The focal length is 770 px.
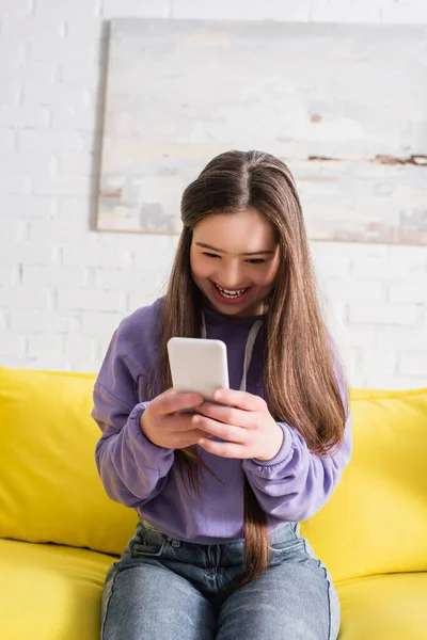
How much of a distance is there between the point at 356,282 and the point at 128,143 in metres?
0.83

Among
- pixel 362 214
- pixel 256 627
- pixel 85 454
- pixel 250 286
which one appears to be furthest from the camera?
pixel 362 214

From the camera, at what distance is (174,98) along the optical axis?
94.2 inches

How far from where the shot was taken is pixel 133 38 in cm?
240

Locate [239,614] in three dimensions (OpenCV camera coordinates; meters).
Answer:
(0.04, 0.42, 1.11)

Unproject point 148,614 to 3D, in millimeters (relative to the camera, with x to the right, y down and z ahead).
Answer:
(-91, 418, 1089)

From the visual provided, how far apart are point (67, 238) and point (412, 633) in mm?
1643

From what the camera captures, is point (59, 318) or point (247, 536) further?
point (59, 318)

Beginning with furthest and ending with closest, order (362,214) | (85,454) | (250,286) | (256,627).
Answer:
(362,214)
(85,454)
(250,286)
(256,627)

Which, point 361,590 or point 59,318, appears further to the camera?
point 59,318

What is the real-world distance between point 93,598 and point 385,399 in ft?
2.57

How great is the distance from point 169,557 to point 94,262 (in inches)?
52.7

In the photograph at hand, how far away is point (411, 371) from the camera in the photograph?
2.38m

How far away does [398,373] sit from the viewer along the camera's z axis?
93.4 inches

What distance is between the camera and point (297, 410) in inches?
49.4

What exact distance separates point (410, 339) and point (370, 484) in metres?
0.89

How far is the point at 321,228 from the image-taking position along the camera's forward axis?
236 centimetres

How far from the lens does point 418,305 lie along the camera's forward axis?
237 centimetres

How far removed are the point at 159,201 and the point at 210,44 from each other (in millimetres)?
511

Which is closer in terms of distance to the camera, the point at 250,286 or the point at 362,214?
the point at 250,286

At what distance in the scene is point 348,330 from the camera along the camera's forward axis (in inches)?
93.9

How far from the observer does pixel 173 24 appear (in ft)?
7.86

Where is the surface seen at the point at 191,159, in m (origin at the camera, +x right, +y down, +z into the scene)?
(-0.07, -0.50, 2.40)
